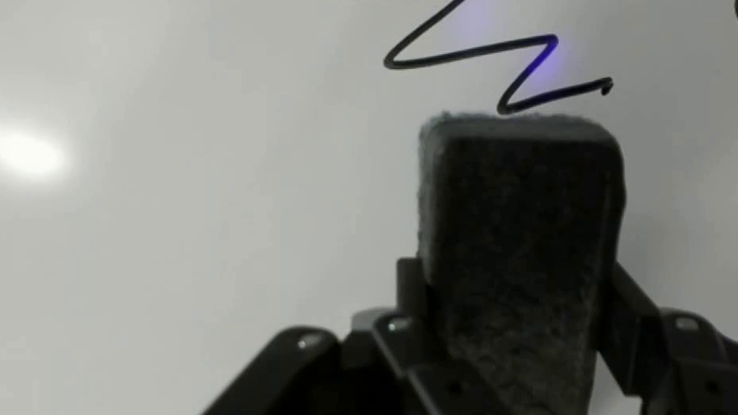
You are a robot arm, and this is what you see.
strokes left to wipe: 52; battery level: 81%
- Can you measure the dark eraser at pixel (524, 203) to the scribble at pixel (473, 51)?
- Estimated: 11 cm.
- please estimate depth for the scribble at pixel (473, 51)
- Somewhere near 24 cm.
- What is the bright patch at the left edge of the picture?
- A reflection of a light
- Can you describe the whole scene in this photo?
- A black gripper holds a dark, fuzzy-edged block that looks like an eraser against a pale, glossy surface. A black zigzag line is drawn on the surface, and a bright spot of light reflects off it at the left.
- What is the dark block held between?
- The gripper's black fingers
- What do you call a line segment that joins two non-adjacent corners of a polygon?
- It is called a diagonal.
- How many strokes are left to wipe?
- 52 strokes
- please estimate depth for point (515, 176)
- It's 14 cm away.
